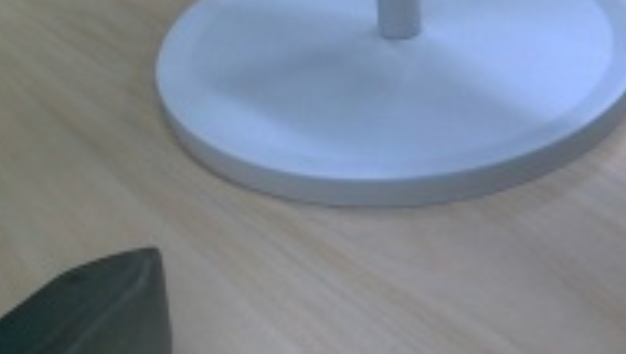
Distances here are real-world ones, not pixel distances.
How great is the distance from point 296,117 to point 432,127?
5.2cm

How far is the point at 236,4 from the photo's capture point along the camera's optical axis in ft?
1.173

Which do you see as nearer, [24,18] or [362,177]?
[362,177]

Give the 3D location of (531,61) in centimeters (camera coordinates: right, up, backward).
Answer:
(8.8, 4.7, -28.3)

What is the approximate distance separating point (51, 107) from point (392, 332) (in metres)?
0.196

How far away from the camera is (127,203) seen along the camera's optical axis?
0.271 m

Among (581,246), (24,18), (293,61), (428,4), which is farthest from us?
(24,18)

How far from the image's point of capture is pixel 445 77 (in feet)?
0.931

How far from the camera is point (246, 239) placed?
0.244 meters

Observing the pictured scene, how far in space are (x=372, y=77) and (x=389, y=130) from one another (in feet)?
0.124

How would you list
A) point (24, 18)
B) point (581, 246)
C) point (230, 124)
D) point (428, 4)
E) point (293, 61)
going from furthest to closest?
point (24, 18)
point (428, 4)
point (293, 61)
point (230, 124)
point (581, 246)

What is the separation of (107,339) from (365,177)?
0.166 meters

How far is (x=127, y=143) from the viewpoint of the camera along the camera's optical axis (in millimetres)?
301

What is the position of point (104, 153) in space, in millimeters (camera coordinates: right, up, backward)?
(-78, 8, -298)

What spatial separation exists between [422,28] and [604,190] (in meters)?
0.117

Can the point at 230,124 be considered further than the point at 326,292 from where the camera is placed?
Yes

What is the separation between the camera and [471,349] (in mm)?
194

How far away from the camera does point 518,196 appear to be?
23.9cm

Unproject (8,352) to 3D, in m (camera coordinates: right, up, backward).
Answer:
(-0.028, -0.017, -0.073)

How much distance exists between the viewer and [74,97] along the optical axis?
1.095ft

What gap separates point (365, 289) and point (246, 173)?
68mm

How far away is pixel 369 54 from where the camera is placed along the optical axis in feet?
1.004

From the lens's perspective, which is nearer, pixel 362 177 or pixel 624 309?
pixel 624 309
